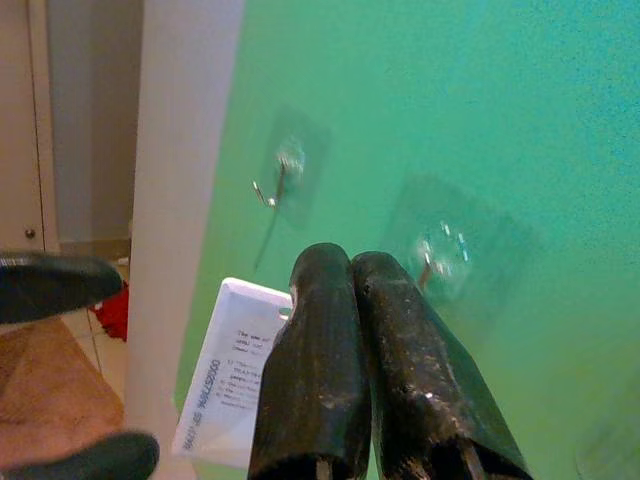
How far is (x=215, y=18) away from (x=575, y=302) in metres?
0.318

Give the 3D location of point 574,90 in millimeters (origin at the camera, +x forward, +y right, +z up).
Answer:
(115, 73, 41)

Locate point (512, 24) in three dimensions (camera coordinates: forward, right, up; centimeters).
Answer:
(12.8, 6.2, 6.7)

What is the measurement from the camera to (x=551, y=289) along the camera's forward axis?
0.396 feet

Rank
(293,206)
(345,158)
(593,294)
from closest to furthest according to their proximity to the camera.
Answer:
(593,294) → (345,158) → (293,206)

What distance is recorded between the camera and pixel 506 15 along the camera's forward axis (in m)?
0.129

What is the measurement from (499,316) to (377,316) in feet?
0.271

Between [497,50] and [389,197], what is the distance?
0.216ft

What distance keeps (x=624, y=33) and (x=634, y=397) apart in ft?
0.314

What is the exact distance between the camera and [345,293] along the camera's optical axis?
0.234ft

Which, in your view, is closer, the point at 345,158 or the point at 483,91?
the point at 483,91

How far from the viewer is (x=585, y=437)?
11.3 cm

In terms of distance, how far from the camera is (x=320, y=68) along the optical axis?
0.204 m

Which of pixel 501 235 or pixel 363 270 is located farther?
pixel 501 235

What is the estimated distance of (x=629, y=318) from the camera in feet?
0.345

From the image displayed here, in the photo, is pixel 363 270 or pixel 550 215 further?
pixel 550 215

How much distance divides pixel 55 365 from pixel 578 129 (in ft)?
3.926

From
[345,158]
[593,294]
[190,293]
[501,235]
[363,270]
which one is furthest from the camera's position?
[190,293]

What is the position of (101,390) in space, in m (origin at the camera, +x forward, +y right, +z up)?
(0.962, -0.528, -0.376)

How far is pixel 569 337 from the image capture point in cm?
11.7

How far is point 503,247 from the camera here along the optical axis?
13.2cm

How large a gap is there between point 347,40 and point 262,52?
84 millimetres

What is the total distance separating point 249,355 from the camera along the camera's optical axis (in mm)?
132
